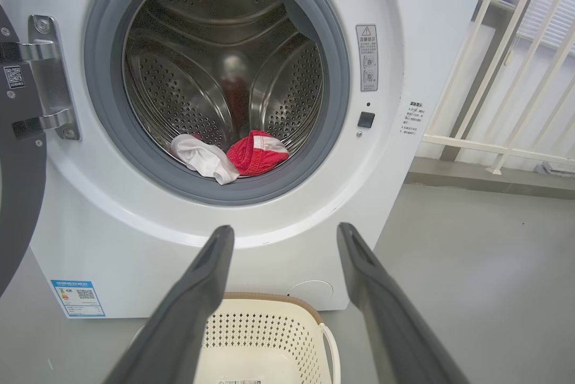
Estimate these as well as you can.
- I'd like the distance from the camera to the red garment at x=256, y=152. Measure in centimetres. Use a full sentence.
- The red garment at x=256, y=152 sits 46.0 centimetres from the camera.
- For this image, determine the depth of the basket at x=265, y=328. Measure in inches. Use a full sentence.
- The camera sees the basket at x=265, y=328 at a depth of 20.5 inches.
